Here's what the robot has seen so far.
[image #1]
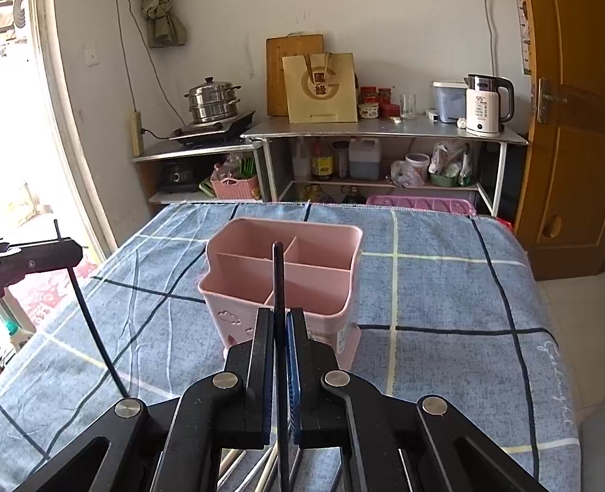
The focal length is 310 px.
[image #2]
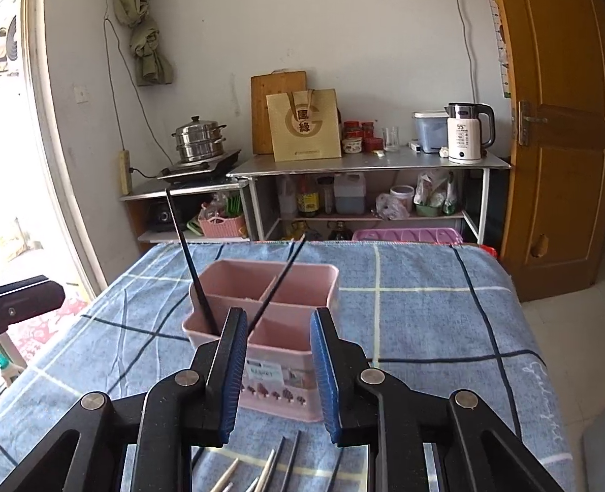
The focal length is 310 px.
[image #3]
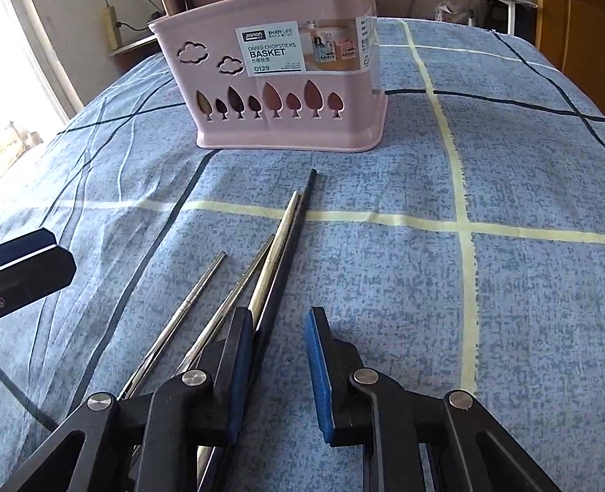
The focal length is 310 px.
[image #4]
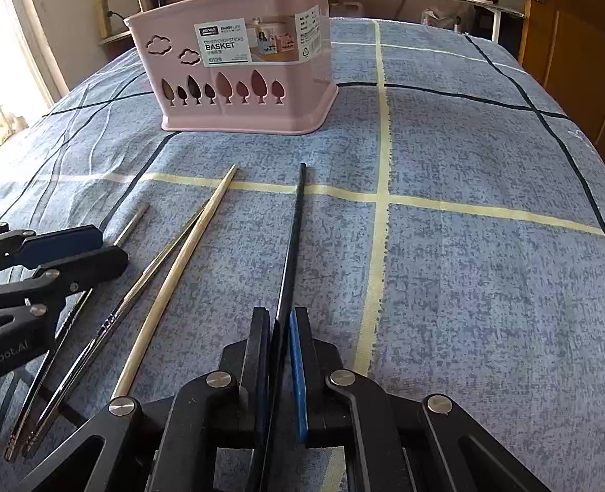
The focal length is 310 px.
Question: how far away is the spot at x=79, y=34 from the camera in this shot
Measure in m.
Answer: I'd say 0.89 m.

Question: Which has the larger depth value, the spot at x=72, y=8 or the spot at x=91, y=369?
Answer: The spot at x=72, y=8 is the farther one.

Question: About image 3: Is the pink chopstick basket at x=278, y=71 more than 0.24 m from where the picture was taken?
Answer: No.

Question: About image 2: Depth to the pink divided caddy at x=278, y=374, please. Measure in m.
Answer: Close to 0.27 m.

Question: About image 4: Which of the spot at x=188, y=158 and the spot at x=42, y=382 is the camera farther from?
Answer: the spot at x=188, y=158

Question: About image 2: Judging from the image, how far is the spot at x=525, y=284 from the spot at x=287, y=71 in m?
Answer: Looks like 1.64 m.

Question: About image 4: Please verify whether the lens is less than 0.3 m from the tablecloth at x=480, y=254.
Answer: Yes.

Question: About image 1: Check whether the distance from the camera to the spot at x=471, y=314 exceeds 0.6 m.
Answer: No.

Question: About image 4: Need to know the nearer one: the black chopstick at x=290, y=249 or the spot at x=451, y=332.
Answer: The spot at x=451, y=332 is in front.

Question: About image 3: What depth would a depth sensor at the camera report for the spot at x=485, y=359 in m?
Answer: It's about 0.10 m away.

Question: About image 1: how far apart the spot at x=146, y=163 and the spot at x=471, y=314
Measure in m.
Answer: They're about 1.61 m apart.

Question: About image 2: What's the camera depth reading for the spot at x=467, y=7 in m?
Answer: Around 1.09 m.

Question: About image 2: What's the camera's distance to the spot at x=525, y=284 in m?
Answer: It's 1.28 m away.

